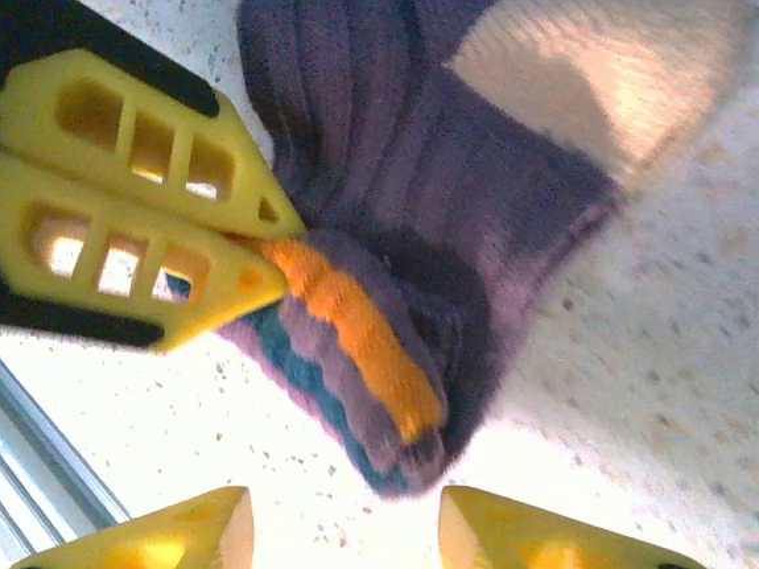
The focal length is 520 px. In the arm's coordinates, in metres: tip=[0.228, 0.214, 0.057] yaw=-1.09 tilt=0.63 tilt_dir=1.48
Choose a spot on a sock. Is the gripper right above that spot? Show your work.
Sock: pixel (458, 137)
Where the gripper would land: (438, 437)
Offset right in the picture ≈ 0.007 m
Offset up in the picture ≈ 0.071 m
Picture right, in the arm's axes = (cos(yaw), sin(yaw)) = (cos(-1.09), sin(-1.09)) = (0.462, -0.887)
Picture up, in the arm's axes = (-sin(yaw), cos(yaw)) = (0.887, 0.462)
Move = offset right · picture right + offset up · picture up = 0.007 · (0.462, -0.887) + 0.071 · (0.887, 0.462) = (0.066, 0.027) m
New position = tip + move = (0.228, 0.214) + (0.066, 0.027) = (0.294, 0.241) m
Length of the move = √(0.066² + 0.027²) = 0.071 m
Lined up (within 0.02 m)? 0.071 ≥ 0.02, so no
